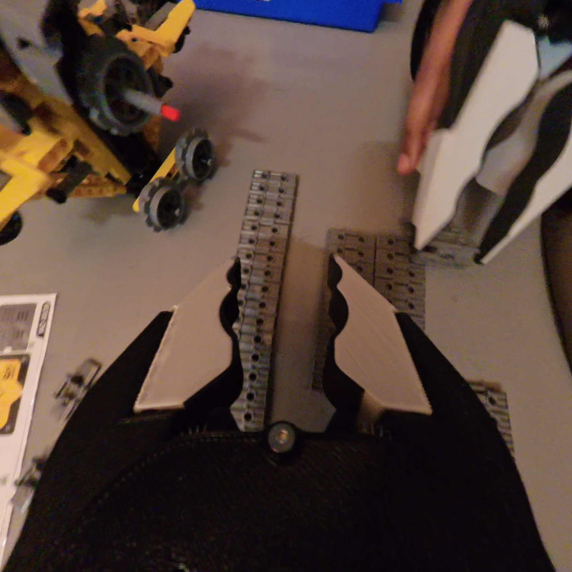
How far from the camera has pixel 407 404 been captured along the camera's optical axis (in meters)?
0.063

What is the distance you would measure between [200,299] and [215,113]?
217 mm

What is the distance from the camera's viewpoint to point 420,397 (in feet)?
0.211

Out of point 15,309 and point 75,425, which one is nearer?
point 75,425

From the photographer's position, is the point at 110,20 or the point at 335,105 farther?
the point at 335,105

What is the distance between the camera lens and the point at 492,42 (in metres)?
0.103

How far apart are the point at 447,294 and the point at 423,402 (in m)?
0.151

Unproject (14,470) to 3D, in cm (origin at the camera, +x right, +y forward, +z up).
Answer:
(-17.0, 15.0, -11.6)

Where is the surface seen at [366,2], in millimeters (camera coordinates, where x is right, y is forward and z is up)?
(79, 235, 278)

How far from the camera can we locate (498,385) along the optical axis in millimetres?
167

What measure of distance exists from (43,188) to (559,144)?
0.881 ft

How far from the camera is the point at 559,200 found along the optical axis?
191 millimetres

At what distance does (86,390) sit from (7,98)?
0.165m

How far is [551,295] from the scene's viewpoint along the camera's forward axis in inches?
7.24

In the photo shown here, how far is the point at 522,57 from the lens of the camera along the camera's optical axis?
105mm

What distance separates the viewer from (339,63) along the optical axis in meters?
0.248

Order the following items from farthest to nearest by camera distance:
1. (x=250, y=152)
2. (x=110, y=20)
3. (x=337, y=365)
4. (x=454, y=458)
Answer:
1. (x=250, y=152)
2. (x=110, y=20)
3. (x=337, y=365)
4. (x=454, y=458)

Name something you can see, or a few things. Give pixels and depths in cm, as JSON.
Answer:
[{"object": "printed sheet", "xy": [21, 371], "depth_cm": 16.6}, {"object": "long grey track strip", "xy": [266, 216], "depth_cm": 19.4}, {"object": "blue bin", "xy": [294, 12], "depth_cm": 25.4}]
